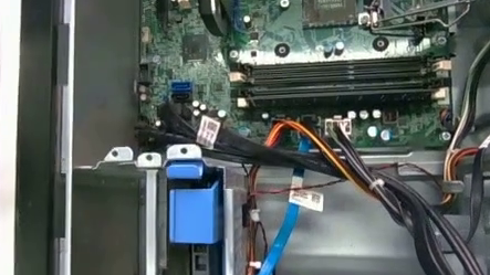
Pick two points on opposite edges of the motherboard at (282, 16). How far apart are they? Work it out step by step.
True size ≈ 24.7 cm
Endpoints: (142, 12), (452, 22)
Apparent size = √((452 − 142)² + (22 − 12)²) = 310 px
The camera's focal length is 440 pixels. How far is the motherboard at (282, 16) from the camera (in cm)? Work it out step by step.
Distance from the camera = focal length × true size / apparent size = 440 × 24.7 / 310 = 35.1 cm
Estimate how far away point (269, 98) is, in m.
0.338
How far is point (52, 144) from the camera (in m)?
0.216
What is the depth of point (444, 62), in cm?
31.0
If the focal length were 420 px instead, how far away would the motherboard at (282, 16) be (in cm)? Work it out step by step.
Distance from the camera = focal length × true size / apparent size = 420 × 24.7 / 310 = 33.5 cm
